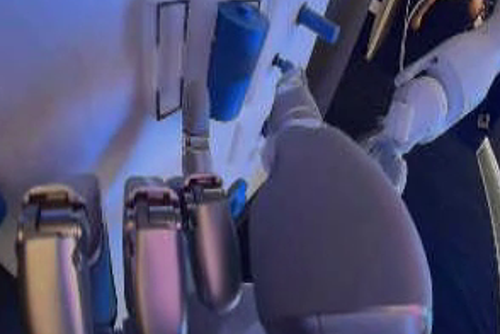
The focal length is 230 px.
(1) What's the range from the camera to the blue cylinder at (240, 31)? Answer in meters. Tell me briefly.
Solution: Looking through the camera, the blue cylinder at (240, 31) is about 0.115 meters away.
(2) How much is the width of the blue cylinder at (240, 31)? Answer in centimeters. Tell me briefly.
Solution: The blue cylinder at (240, 31) is roughly 2.8 centimeters across.
